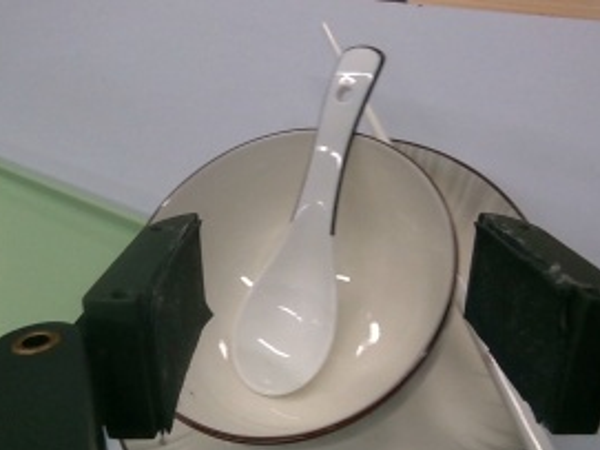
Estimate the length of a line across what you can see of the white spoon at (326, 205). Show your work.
Physical size ≈ 13.3 cm
Opposite edges: (264, 392), (378, 52)
Size in pixels = sqrt((378 - 264)^2 + (392 - 52)^2) = 359 px
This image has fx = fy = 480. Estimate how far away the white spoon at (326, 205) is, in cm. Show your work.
Distance from the camera = focal length * physical size / size in pixels = 480 * 13.3 / 359 = 17.8 cm
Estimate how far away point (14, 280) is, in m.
0.29
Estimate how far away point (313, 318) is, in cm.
18.5
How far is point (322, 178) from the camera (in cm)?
17.8
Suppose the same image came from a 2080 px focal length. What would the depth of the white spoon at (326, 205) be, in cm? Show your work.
Distance from the camera = focal length * physical size / size in pixels = 2080 * 13.3 / 359 = 77.1 cm
